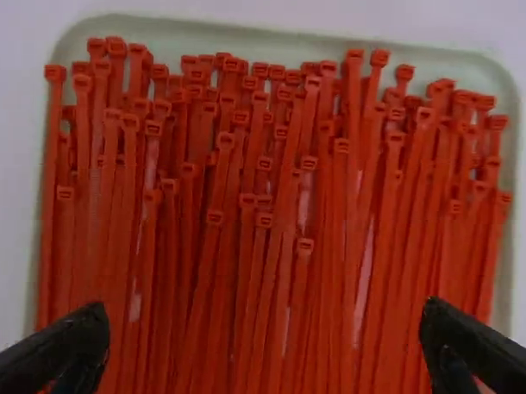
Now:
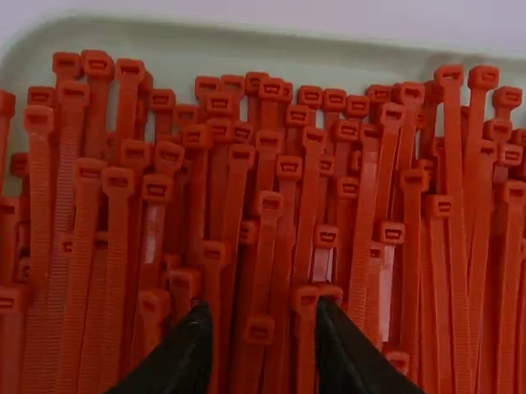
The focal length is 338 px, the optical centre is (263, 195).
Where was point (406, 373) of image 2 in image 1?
[311, 252]
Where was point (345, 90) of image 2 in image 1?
[284, 66]
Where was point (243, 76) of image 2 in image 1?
[214, 55]
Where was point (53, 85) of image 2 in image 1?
[88, 61]
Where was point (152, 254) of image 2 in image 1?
[151, 169]
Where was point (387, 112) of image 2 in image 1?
[309, 81]
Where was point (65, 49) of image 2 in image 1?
[95, 36]
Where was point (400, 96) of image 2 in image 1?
[320, 70]
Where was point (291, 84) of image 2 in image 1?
[246, 61]
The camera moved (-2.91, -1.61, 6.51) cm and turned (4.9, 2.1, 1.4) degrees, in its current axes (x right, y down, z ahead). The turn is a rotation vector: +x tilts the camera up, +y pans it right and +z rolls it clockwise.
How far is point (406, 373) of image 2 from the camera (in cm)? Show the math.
Match in image 1: (311, 252)
Lens distortion: small
Without the rotation = (311, 252) rotated by (-4.9, -2.1, -1.4) degrees = (301, 281)
Disparity in x = 301 - 406 = -105 px
Pixels from centre = 301 - 263 = 38 px
Depth = (focal length * move right - pixels from centre * move ahead) / disparity = (338 * (-2.91) - 38 * 6.51) / (-105) = (-983.58 - 247.38) / (-105) = -1230.96 / (-105) = 11.7 cm
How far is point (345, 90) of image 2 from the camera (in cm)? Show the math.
Match in image 1: (284, 66)
Lens distortion: small
Without the rotation = (284, 66) rotated by (-4.9, -2.1, -1.4) degrees = (268, 98)
Disparity in x = 268 - 345 = -77 px
Pixels from centre = 268 - 263 = 5 px
Depth = (focal length * move right - pixels from centre * move ahead) / disparity = (338 * (-2.91) - 5 * 6.51) / (-77) = (-983.58 - 32.55) / (-77) = -1016.13 / (-77) = 13.2 cm
